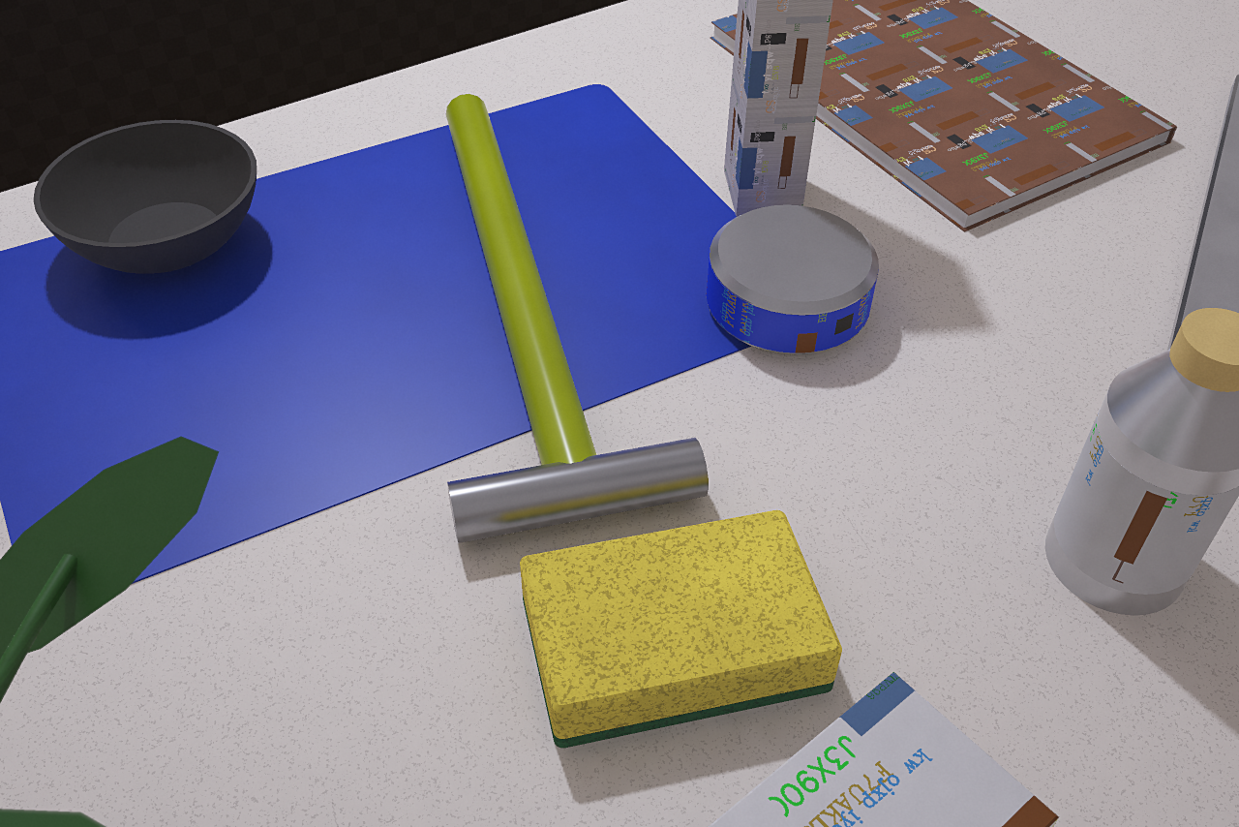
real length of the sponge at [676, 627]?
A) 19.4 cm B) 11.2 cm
B
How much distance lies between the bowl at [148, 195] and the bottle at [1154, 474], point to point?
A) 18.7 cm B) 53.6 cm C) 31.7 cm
B
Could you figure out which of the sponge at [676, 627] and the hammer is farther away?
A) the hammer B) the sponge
A
